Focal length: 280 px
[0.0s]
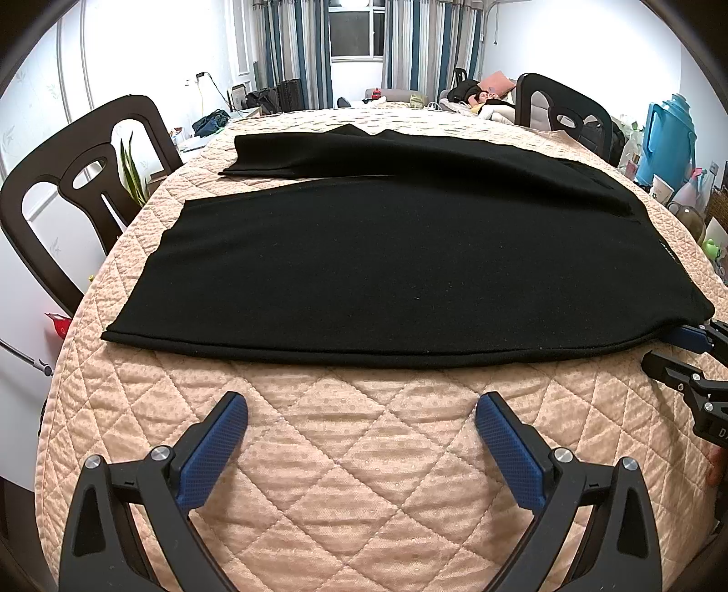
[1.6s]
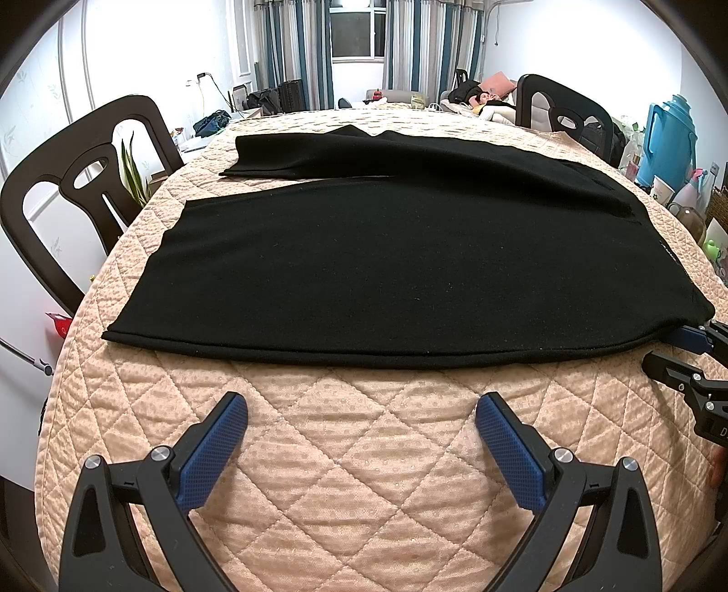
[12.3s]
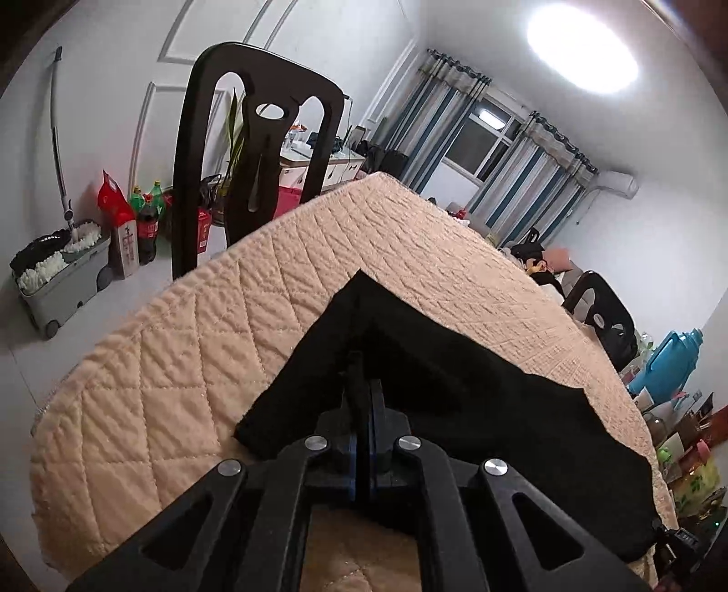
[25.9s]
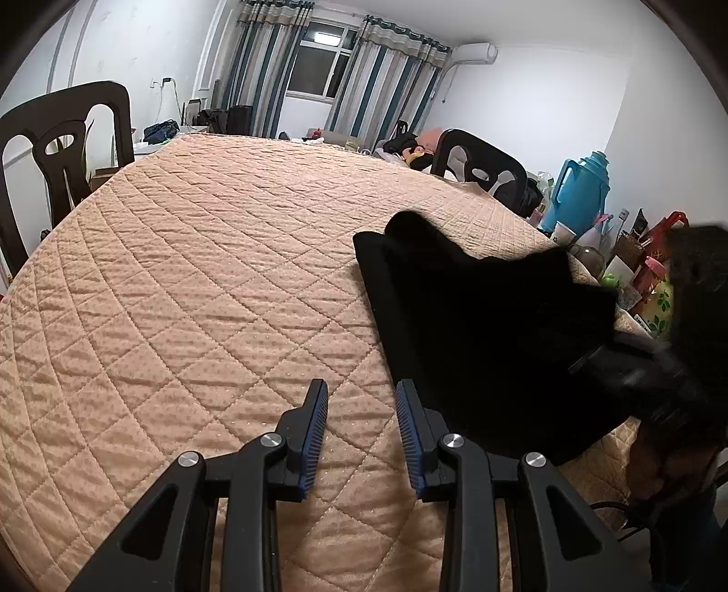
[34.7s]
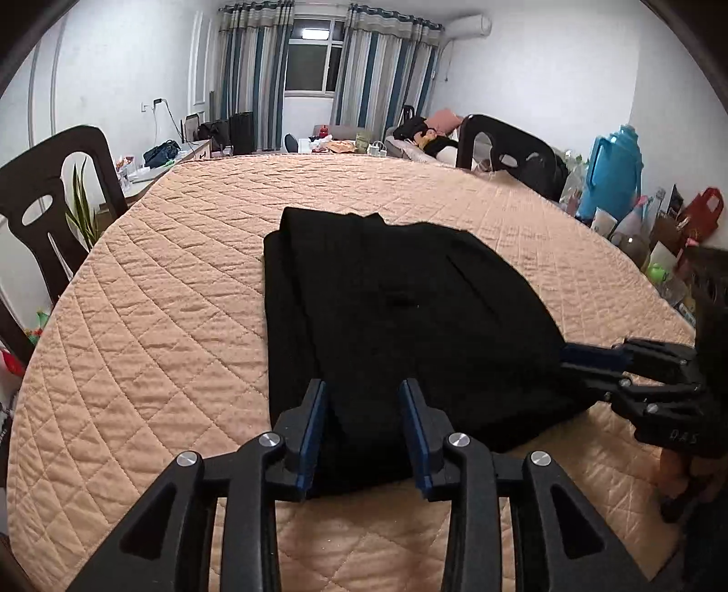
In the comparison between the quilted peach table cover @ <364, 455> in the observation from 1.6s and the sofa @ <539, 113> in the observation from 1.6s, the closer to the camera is the quilted peach table cover.
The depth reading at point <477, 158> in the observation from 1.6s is 0.220 m.
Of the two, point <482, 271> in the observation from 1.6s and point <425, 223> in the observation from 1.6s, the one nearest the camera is point <482, 271> in the observation from 1.6s.
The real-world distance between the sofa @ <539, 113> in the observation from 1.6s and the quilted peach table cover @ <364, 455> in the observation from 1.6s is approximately 3.003 m.
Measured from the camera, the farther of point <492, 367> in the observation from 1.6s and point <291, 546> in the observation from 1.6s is point <492, 367> in the observation from 1.6s.
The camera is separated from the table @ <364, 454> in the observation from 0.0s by 0.100 m.
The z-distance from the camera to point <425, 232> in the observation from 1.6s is 0.181 m.
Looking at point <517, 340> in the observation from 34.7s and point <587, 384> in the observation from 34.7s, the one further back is point <517, 340> in the observation from 34.7s.
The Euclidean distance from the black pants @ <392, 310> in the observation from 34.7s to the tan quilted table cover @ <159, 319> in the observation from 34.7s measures 0.164 m.
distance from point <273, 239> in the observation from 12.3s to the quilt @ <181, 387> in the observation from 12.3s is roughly 0.139 m
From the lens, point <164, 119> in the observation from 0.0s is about 1.236 m away.
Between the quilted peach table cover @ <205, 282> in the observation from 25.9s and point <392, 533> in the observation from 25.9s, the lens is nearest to point <392, 533> in the observation from 25.9s.
